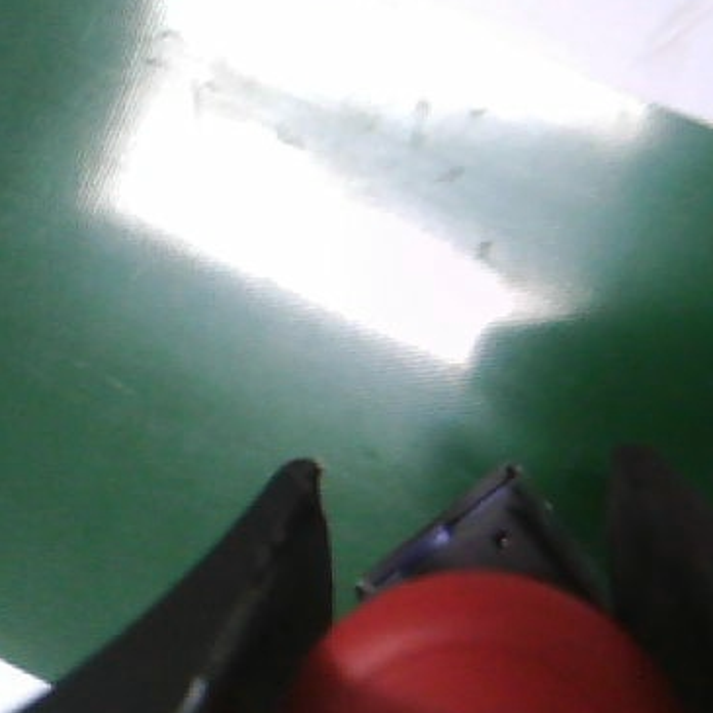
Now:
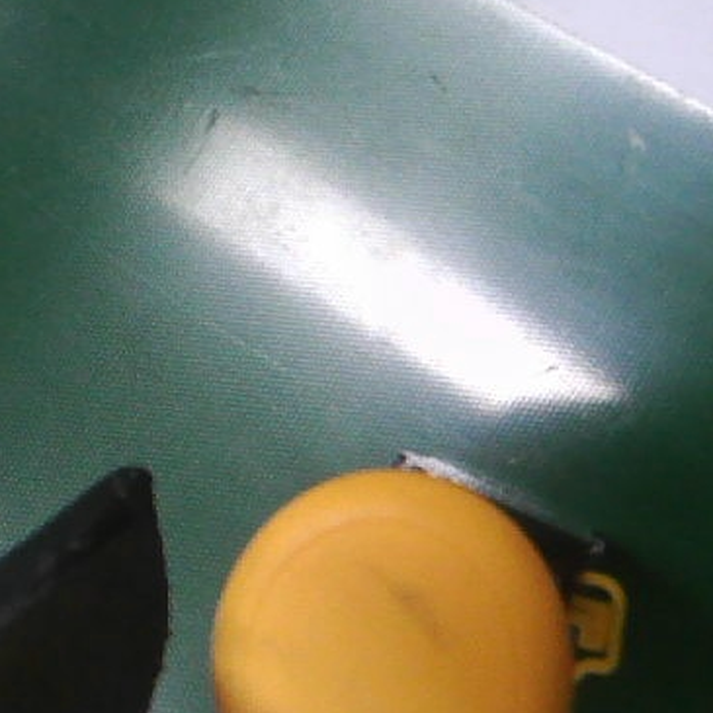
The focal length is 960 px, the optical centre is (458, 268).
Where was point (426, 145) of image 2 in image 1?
[124, 77]
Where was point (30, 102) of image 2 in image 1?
out of view
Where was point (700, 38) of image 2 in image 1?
out of view
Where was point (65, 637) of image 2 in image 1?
on the gripper
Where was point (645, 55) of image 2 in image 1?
out of view
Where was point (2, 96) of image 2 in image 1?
out of view
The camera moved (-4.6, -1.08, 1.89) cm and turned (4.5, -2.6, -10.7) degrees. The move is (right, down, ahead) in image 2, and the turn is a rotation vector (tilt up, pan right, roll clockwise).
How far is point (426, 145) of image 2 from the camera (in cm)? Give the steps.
In image 1: (124, 77)
Lens distortion: small
With the camera's turn undone = (124, 77) rotated by (-4.5, 2.6, 10.7) degrees = (209, 103)
Disparity in x = 209 − 426 = -217 px
Pixels from centre = 209 − 458 = -249 px
Depth = (focal length × move right − pixels from centre × move ahead) / disparity = (960 × (-4.6) − (-249) × 1.89) / (-217) = (-4416 − (-470.61)) / (-217) = -3945.39 / (-217) = 18.2 cm
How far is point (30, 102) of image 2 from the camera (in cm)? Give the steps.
In image 1: out of view, so can't triangulate
Estimated depth ≈ 19.7 cm
